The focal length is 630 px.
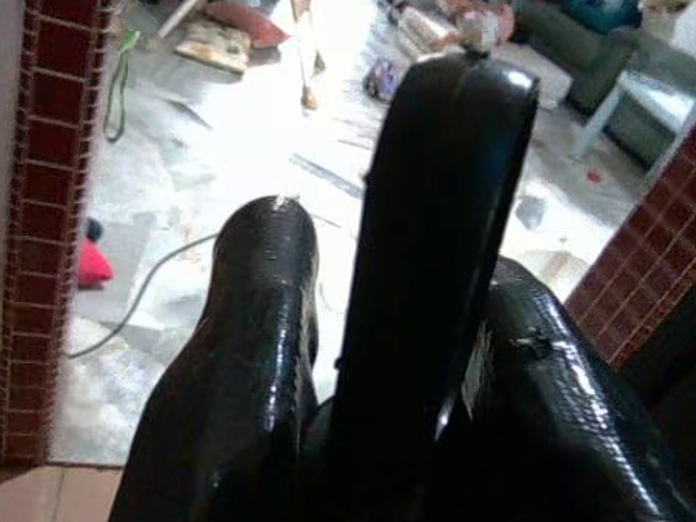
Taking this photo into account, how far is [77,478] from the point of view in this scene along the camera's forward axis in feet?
3.102

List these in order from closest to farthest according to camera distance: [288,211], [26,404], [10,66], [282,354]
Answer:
[282,354] → [288,211] → [10,66] → [26,404]

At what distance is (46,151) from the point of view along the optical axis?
0.626 m

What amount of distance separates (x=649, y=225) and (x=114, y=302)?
0.997m

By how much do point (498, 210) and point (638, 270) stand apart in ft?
3.774

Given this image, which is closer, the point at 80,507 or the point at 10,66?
the point at 10,66

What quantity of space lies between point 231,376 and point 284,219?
0.120 ft

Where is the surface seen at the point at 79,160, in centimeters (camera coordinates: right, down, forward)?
(-27.9, -10.4, 63.7)

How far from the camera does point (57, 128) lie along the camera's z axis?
24.07 inches

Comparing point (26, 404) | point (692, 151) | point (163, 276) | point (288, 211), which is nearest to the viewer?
point (288, 211)

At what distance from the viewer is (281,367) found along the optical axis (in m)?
0.063

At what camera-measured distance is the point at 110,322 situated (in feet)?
3.882

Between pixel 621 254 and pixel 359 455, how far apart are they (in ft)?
3.881

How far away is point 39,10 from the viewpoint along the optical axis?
54.0 cm

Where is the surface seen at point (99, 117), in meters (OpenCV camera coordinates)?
(-0.257, -0.148, 0.633)

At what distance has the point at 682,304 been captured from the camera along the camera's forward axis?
40.66 inches

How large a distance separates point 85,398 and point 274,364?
109.3 centimetres

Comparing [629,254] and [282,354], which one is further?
[629,254]

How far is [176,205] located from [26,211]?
0.871 meters

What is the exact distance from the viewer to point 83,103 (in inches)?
23.59

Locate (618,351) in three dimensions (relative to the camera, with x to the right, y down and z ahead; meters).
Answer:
(0.468, 0.157, 1.112)

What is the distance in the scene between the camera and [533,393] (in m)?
0.064

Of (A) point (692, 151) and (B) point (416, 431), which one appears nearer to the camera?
(B) point (416, 431)
